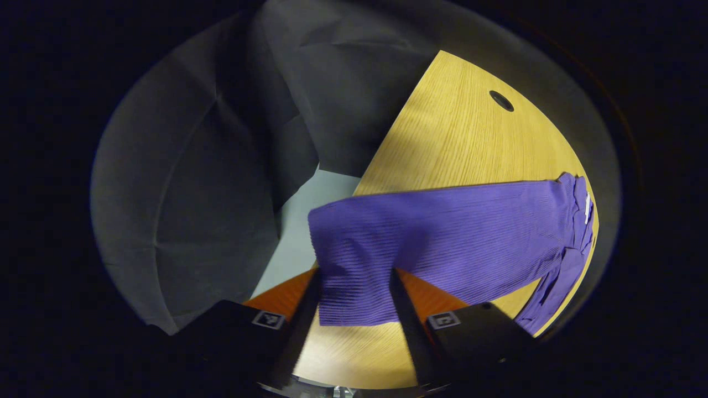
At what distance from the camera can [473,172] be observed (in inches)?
5.31

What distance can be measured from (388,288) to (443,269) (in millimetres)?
51

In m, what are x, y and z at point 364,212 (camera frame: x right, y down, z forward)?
(0.008, 0.007, 0.128)

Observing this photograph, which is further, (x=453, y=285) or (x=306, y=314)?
(x=453, y=285)

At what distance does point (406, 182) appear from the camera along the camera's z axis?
0.439 ft

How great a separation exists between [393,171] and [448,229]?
7.0 centimetres

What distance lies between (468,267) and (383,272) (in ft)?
0.26

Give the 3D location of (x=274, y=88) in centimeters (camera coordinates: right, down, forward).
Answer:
(-23.1, -38.0, 36.7)

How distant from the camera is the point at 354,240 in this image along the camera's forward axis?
126mm

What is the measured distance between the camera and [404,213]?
12.9cm

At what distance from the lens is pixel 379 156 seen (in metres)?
0.14

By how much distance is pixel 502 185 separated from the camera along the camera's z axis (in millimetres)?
130

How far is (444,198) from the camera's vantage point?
0.429ft

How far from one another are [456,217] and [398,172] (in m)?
0.06

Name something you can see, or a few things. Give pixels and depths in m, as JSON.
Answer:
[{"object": "wooden table", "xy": [453, 138], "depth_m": 0.139}]

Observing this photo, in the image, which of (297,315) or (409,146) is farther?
(409,146)

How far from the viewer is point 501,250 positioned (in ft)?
0.40

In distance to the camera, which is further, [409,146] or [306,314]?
[409,146]
